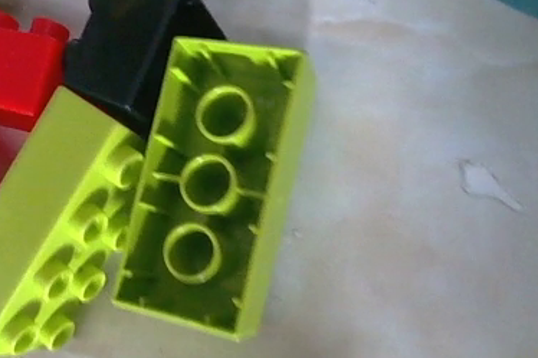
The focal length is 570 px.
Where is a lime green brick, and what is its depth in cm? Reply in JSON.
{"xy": [235, 107], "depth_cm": 13.2}
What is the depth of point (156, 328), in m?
0.15
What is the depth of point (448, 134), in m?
0.13
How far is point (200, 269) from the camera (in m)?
0.13
